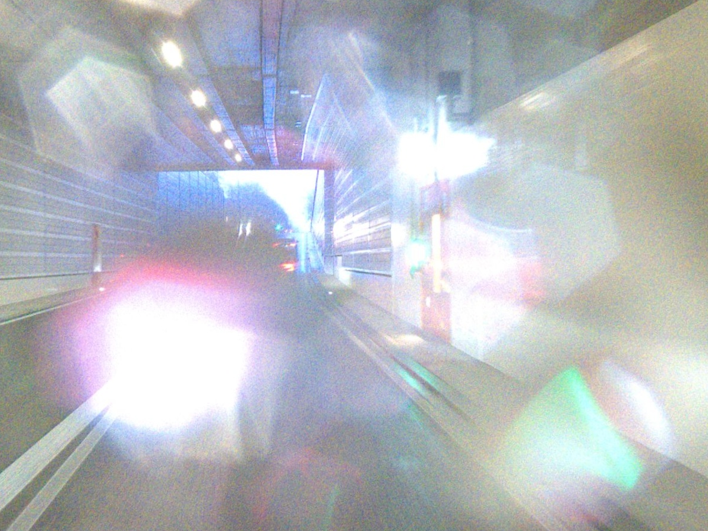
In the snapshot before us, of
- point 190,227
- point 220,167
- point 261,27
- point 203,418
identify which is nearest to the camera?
point 203,418

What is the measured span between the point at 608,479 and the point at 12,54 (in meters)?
15.4

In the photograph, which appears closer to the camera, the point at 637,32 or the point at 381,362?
the point at 637,32

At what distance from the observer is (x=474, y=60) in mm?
12724

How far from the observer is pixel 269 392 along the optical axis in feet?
31.7

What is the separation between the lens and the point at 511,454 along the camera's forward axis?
716 centimetres

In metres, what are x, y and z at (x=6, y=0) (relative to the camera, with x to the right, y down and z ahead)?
(-5.33, -3.88, 14.36)

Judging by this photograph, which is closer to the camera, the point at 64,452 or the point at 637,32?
the point at 64,452

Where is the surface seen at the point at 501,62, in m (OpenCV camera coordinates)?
(1.75, -2.30, 11.46)

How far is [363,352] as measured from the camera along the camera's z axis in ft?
44.0

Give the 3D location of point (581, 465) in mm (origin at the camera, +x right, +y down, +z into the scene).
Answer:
(1551, 1302, 6714)

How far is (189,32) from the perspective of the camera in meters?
16.6

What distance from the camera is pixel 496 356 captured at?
39.9 feet

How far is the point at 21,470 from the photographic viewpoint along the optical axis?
20.9ft

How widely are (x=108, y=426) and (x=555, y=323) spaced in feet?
14.8

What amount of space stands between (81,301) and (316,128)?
10.9 metres

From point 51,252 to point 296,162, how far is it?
21.8 metres

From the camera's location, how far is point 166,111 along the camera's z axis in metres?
26.6

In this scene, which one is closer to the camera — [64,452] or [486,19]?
[64,452]

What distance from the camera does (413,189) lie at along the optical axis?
18.0 metres

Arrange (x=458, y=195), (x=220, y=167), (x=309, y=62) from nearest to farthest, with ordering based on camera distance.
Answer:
1. (x=458, y=195)
2. (x=309, y=62)
3. (x=220, y=167)

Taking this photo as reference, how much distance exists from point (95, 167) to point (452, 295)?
65.0 feet

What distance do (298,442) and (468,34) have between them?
297 inches
